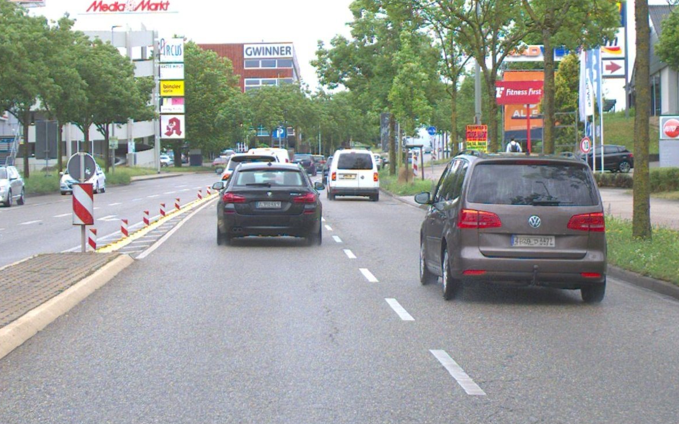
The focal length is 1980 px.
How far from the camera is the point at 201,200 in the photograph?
53.9 metres

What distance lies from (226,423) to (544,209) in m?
9.35

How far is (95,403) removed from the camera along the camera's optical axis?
1238 centimetres

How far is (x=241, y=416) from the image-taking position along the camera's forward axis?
11748mm

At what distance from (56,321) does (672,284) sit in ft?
29.8

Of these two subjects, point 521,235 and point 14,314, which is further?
point 521,235

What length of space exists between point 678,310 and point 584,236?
159 centimetres

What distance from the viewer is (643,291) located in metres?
24.1

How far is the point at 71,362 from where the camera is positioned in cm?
1440

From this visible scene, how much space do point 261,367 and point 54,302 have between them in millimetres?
5397

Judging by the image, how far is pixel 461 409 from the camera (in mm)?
12268

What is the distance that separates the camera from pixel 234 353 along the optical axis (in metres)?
15.6

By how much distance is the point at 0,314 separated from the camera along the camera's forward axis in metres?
17.6

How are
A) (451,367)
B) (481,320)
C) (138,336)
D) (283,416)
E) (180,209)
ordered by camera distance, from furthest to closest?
(180,209), (481,320), (138,336), (451,367), (283,416)

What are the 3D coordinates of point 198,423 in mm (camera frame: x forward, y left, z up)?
(11436, 812, -1212)

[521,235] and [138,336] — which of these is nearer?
[138,336]

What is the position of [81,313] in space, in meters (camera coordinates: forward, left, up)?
(18.83, 2.45, -0.96)

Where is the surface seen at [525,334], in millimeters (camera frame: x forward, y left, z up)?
(17615, -1643, -1079)

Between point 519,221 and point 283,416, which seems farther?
point 519,221

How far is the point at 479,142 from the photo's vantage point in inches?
2348

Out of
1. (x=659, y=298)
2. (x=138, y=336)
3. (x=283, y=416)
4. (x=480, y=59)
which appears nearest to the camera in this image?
(x=283, y=416)

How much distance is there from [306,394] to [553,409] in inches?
65.6

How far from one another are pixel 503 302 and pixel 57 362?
26.3 feet
